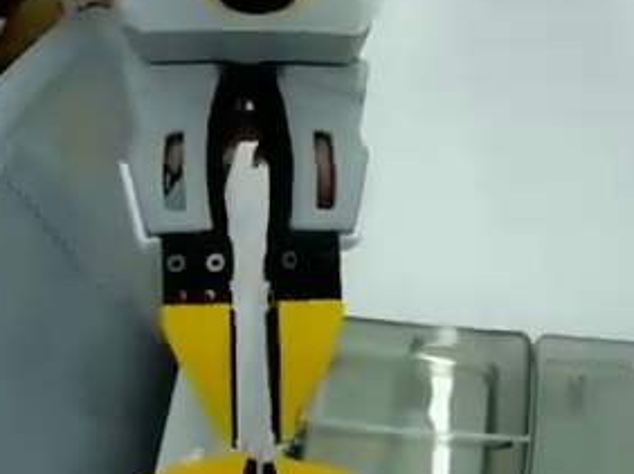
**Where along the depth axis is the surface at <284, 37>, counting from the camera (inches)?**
5.4 inches

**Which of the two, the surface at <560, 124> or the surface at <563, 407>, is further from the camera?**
the surface at <560, 124>

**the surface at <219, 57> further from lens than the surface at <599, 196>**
no

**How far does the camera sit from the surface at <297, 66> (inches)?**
6.1 inches

